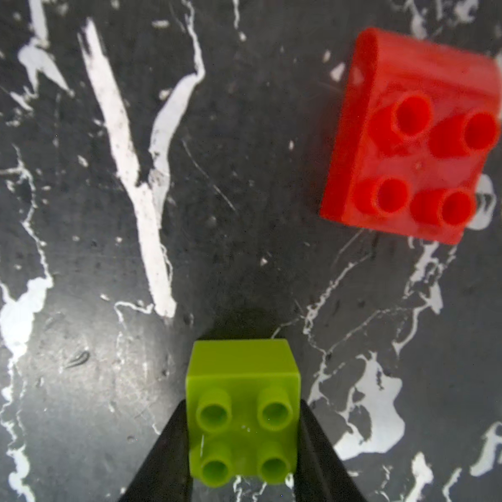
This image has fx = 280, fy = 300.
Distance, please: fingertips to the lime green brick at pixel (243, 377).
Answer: 0.025 meters
